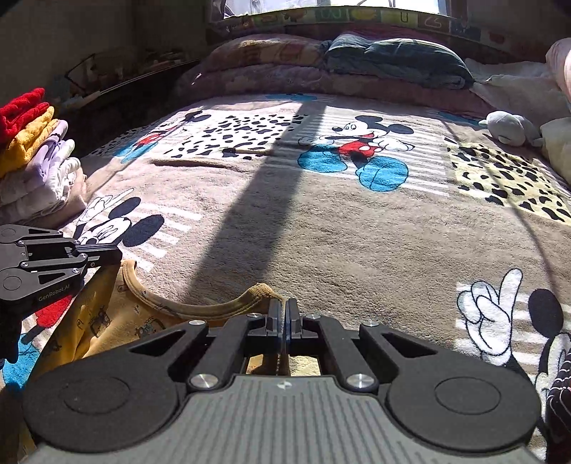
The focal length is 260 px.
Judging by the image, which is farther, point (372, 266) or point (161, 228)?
point (161, 228)

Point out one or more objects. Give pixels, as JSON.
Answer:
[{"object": "curved neckline", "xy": [200, 309]}]

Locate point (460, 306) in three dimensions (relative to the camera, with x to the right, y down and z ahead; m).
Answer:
(0.162, 0.060, 0.196)

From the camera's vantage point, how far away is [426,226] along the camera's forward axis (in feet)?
0.912

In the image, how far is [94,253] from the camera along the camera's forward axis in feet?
0.669

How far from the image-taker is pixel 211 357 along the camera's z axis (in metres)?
0.066

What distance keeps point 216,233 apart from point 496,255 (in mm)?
327

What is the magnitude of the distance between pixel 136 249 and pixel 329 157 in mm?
328

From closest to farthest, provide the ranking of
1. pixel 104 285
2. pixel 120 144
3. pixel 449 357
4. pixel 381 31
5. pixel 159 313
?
pixel 449 357 → pixel 159 313 → pixel 104 285 → pixel 120 144 → pixel 381 31

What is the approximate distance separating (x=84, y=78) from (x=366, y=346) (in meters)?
2.000

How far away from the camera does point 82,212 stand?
404 mm

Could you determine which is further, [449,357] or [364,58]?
[364,58]

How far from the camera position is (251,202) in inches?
13.40

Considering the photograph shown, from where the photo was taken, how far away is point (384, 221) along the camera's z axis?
0.954 feet

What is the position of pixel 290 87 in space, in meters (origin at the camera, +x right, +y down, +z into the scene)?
(0.033, -0.575, 0.880)

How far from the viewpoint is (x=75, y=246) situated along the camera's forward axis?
0.199 meters

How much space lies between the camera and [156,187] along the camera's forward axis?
421 millimetres

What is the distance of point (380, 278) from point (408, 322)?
0.050 m
